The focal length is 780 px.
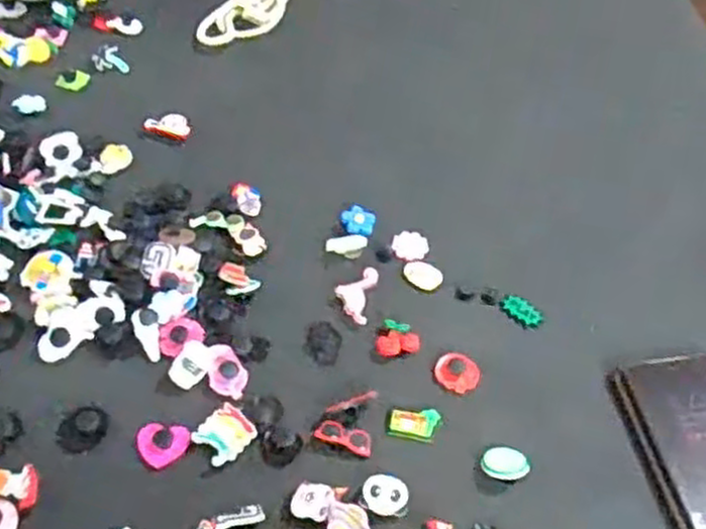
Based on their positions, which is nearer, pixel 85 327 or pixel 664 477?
pixel 664 477

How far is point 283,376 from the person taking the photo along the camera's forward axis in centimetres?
47.2

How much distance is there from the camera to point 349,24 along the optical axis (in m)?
0.723

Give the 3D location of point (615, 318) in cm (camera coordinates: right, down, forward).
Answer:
(17.3, 3.6, 51.0)

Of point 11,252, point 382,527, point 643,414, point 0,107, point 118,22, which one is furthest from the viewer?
point 118,22

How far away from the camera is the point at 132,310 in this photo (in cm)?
48.9

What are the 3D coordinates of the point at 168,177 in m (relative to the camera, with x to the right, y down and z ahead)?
(-0.136, -0.064, 0.580)

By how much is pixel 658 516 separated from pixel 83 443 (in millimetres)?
316

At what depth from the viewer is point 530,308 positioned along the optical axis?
1.672 ft

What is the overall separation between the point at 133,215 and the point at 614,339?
1.093 feet

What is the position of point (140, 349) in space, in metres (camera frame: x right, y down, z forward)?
(-0.128, 0.052, 0.477)

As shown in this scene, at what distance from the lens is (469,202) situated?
584 mm

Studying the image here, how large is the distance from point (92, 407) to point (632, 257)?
1.220ft

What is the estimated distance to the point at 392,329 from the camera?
0.489 metres

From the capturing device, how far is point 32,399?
455 mm

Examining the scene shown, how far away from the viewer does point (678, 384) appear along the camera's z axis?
1.539ft

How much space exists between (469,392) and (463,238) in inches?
5.05

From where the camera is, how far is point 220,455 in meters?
0.428

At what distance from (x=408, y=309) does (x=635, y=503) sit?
178 mm

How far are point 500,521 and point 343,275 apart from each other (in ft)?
0.629

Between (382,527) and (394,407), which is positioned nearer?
(382,527)

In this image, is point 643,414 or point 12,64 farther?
point 12,64

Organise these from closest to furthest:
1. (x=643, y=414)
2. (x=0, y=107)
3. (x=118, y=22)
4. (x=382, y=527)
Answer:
(x=382, y=527)
(x=643, y=414)
(x=0, y=107)
(x=118, y=22)
